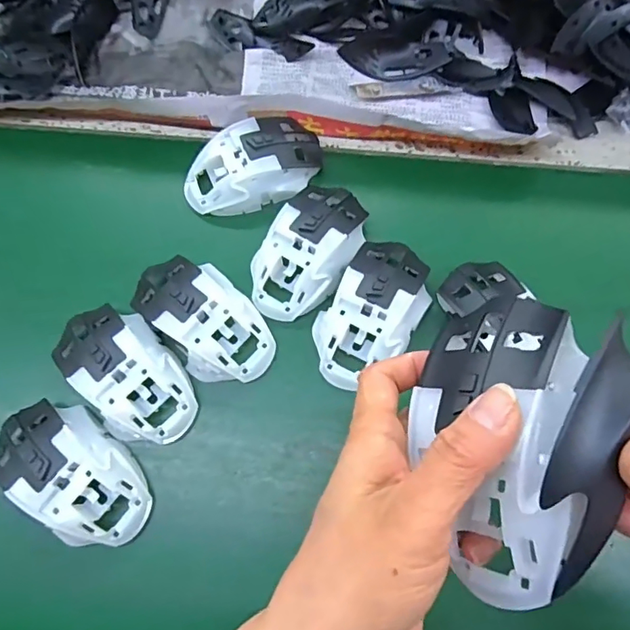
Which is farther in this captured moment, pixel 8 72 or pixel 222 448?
pixel 8 72

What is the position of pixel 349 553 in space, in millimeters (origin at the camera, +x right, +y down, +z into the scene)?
(11, 75, 161)

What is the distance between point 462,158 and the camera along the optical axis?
436mm

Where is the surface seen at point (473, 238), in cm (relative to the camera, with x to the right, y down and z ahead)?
(14.4, -7.0, 46.2)

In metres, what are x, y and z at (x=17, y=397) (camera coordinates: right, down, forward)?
(-0.220, 0.061, 0.377)

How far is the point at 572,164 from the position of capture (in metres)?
0.430

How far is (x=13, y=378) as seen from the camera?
15.06 inches

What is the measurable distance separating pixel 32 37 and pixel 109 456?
1.315 ft

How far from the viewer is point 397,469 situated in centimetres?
18.4

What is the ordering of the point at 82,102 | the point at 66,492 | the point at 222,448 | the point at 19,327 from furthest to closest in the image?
the point at 82,102
the point at 19,327
the point at 222,448
the point at 66,492

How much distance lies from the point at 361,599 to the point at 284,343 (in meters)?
0.239

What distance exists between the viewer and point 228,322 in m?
0.363

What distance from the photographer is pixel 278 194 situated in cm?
41.8

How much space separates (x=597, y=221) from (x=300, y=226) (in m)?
0.254

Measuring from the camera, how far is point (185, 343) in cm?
35.1

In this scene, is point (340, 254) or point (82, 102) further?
point (82, 102)

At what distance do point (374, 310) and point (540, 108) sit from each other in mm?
248

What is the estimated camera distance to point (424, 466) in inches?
6.77

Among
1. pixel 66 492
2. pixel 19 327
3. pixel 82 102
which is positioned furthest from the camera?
pixel 82 102

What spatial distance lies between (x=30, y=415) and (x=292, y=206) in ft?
0.783

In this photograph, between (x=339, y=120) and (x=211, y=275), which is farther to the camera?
(x=339, y=120)

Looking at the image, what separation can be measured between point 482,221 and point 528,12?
18.8cm

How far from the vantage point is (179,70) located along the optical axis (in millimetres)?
469
